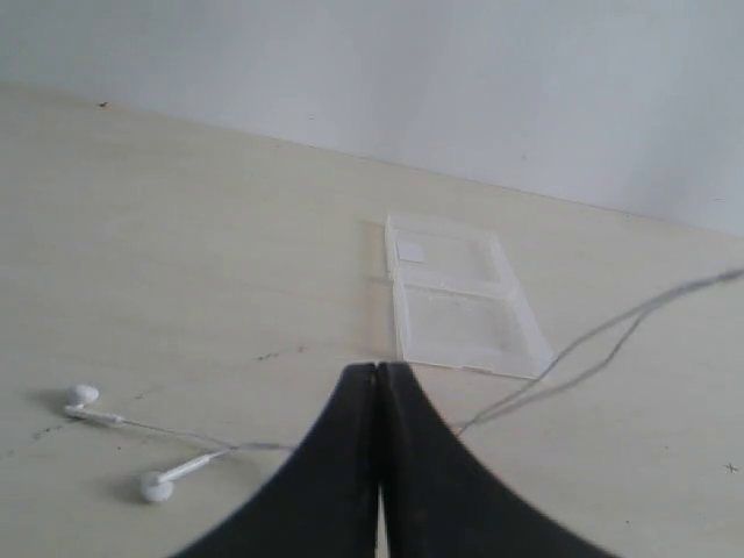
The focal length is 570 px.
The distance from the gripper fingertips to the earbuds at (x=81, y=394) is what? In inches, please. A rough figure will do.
10
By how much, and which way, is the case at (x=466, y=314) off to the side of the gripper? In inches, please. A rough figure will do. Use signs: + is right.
3
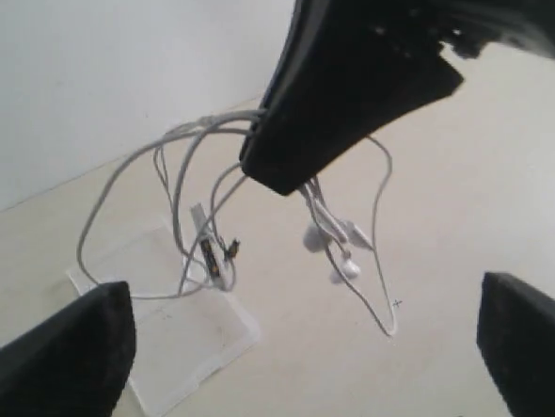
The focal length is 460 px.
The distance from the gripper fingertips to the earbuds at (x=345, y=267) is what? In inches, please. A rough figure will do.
14
